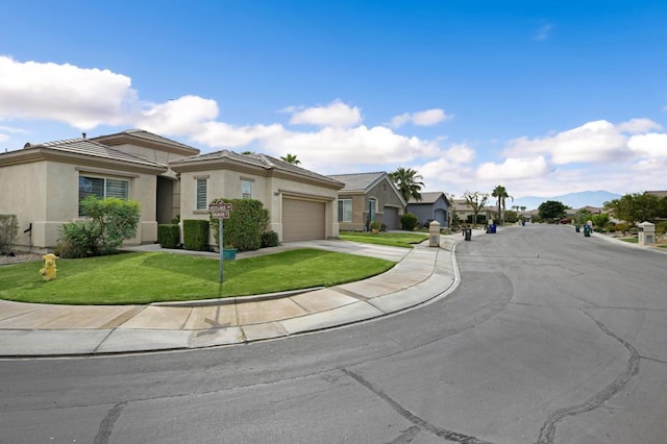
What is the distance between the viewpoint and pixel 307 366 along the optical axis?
15.6 feet

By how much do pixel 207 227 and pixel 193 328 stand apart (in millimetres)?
9416

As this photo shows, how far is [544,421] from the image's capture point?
3396mm

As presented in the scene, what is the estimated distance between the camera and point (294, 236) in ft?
63.3

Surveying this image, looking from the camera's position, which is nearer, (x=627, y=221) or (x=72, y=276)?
(x=72, y=276)

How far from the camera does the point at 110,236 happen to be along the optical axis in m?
13.3

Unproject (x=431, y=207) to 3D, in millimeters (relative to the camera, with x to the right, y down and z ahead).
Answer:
(14024, -2003, 48312)

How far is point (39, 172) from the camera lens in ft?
45.8

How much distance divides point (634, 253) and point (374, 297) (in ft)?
61.5

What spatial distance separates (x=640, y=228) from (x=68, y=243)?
112ft

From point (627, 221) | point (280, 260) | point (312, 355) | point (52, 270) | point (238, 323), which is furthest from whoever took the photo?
point (627, 221)

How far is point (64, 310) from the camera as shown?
696 cm

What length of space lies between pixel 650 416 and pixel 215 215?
847cm

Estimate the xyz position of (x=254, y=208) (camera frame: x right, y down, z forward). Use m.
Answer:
(-3.47, -0.58, 14.98)

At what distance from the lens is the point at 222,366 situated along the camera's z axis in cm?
475

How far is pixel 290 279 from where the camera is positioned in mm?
9633

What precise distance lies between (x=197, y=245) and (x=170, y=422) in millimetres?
12261

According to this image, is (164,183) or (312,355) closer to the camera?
(312,355)

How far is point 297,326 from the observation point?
20.9ft

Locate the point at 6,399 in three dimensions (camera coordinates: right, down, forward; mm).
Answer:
(-3660, 1991, 3801)

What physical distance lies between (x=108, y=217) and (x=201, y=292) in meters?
7.77

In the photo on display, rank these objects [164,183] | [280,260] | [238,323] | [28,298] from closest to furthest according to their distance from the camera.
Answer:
1. [238,323]
2. [28,298]
3. [280,260]
4. [164,183]

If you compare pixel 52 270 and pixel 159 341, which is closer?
pixel 159 341
